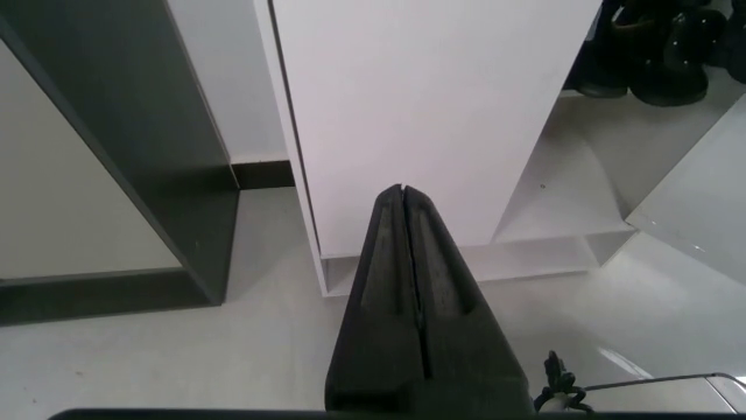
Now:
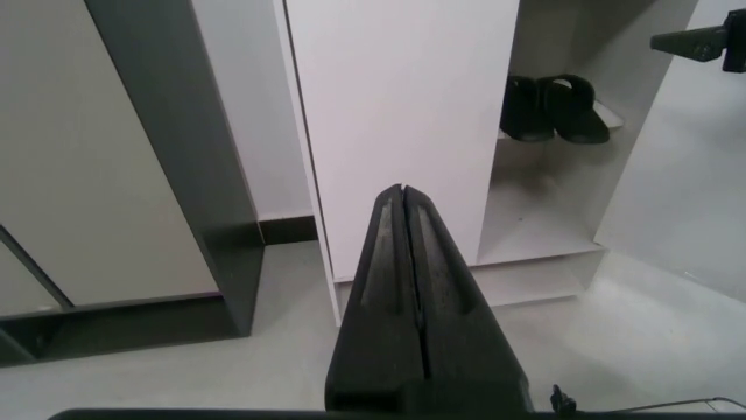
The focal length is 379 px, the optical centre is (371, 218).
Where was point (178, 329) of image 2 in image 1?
[140, 295]
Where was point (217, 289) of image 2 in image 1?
[178, 264]
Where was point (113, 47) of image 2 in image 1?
out of view
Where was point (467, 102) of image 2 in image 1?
[524, 55]
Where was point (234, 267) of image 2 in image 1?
[201, 232]
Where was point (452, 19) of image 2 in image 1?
out of view
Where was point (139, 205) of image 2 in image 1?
[56, 175]
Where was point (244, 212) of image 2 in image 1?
[213, 156]
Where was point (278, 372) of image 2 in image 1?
[256, 346]
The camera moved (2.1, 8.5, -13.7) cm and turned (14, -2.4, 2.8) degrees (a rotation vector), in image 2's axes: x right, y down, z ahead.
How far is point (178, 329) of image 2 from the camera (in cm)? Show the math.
Match in image 1: (140, 295)
Lens distortion: small
Without the rotation = (140, 295) rotated by (-14, 2.4, -2.8) degrees = (149, 407)
Parallax in y = 407 - 329 = 78 px
Pixels from centre = 407 - 218 = 189 px
Depth = (focal length * move down - pixels from centre * move ahead) / parallax = (379 * 8.5 - 189 * (-13.7)) / 78 = (3221.5 - (-2589.3)) / 78 = 5810.8 / 78 = 74.5 cm
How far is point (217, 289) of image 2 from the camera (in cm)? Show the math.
Match in image 1: (178, 264)
Lens distortion: small
Without the rotation = (178, 264) rotated by (-14, 2.4, -2.8) degrees = (191, 371)
Parallax in y = 371 - 289 = 82 px
Pixels from centre = 371 - 218 = 153 px
Depth = (focal length * move down - pixels from centre * move ahead) / parallax = (379 * 8.5 - 153 * (-13.7)) / 82 = (3221.5 - (-2096.1)) / 82 = 5317.6 / 82 = 64.8 cm
